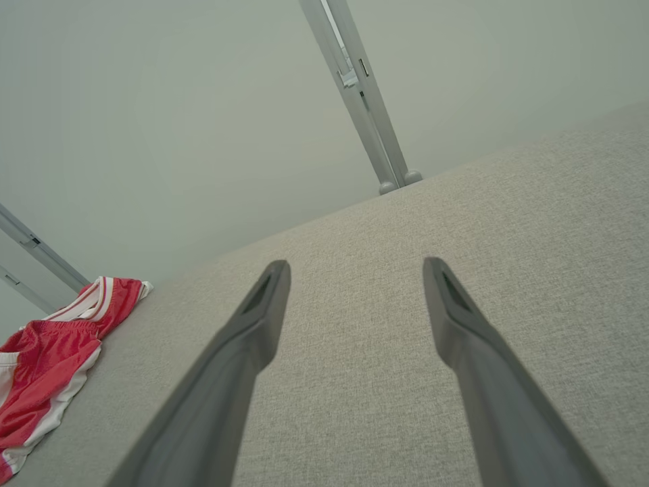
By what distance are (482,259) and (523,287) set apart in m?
0.044

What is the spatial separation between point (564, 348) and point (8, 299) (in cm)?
114.2

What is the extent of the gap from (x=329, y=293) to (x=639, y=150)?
1.049 feet

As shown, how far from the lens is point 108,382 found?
39.6 cm

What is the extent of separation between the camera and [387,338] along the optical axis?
10.02 inches

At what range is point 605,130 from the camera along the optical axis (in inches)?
13.05

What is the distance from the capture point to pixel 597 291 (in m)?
0.204

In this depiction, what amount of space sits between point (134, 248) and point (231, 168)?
396 millimetres

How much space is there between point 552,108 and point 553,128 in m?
0.040

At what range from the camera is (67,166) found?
2.647ft

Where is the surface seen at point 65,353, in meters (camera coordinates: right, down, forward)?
(-0.343, 0.146, 0.450)

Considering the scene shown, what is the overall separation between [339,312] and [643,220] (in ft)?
0.812

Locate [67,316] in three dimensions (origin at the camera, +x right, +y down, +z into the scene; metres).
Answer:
(-0.384, 0.109, 0.509)

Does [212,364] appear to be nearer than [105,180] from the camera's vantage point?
Yes

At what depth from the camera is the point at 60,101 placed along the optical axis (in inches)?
28.35

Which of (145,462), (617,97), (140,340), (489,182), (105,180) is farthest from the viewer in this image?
(105,180)

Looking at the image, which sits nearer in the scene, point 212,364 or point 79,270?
point 212,364

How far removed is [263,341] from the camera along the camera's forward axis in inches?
3.41

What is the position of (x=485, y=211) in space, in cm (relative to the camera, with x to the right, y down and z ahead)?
(15.8, -3.1, 31.5)

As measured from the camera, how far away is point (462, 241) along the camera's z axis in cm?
29.8

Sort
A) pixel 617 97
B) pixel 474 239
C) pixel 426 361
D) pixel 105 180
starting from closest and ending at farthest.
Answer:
pixel 426 361 → pixel 474 239 → pixel 617 97 → pixel 105 180

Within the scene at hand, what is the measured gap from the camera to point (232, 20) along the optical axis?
598 mm

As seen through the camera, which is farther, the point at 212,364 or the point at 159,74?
the point at 159,74
